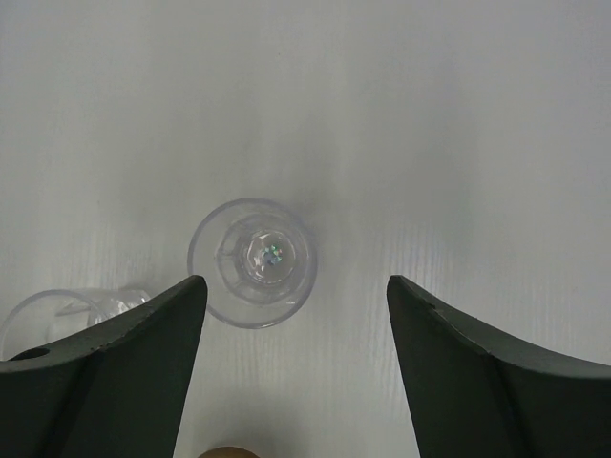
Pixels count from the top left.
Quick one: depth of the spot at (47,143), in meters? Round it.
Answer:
0.26
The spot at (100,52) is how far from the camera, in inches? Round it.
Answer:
10
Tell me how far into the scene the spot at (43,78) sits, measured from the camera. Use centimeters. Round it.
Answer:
26
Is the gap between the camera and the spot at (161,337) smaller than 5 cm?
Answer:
no
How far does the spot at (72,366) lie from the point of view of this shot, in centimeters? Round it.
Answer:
6
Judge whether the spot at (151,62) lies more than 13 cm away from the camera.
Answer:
yes
